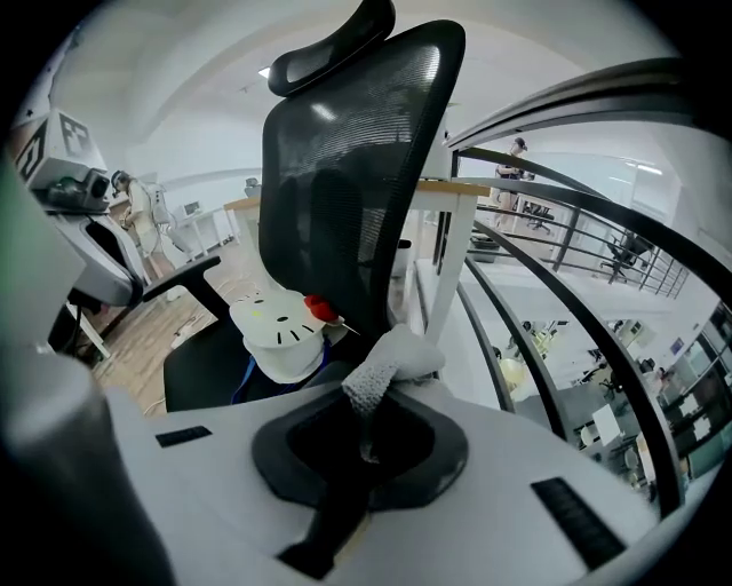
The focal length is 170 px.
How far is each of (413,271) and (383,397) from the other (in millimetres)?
1496

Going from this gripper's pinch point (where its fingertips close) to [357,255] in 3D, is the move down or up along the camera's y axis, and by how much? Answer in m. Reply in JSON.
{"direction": "up", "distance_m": 0.111}

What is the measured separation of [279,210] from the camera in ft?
1.14

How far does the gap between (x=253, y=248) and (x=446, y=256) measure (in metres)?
0.66

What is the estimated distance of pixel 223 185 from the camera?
2499mm

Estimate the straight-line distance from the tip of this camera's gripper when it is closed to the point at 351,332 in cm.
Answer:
28.2

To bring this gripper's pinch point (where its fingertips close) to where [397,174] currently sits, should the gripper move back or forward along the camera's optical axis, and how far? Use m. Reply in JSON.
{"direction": "forward", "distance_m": 0.072}

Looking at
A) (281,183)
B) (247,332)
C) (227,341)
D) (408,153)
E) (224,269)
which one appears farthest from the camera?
(224,269)

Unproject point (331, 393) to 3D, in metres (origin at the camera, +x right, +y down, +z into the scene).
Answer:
(-0.019, 0.050, 0.081)

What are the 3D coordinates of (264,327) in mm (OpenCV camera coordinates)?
(-179, 56, 271)

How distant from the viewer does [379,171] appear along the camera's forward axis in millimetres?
192

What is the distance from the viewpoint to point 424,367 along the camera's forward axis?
3.93 inches

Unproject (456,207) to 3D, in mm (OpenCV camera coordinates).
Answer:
(224, -222, 382)

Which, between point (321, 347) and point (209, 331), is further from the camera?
point (209, 331)

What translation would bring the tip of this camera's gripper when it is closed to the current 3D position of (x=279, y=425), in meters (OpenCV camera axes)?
(-0.027, -0.003, -0.053)

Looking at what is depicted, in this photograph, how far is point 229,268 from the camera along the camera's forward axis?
6.139 feet

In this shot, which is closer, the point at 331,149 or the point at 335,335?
the point at 331,149

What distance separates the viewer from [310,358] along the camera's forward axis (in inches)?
11.96

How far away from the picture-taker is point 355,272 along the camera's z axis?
26.2 cm

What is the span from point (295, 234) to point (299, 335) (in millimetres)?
211

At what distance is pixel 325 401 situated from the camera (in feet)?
0.24

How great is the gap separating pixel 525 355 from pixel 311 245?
546 millimetres

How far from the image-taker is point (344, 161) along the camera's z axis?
0.22 meters

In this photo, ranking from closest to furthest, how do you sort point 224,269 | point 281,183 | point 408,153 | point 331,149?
point 408,153, point 331,149, point 281,183, point 224,269

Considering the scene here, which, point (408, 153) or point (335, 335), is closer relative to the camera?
point (408, 153)

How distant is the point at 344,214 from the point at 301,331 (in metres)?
0.20
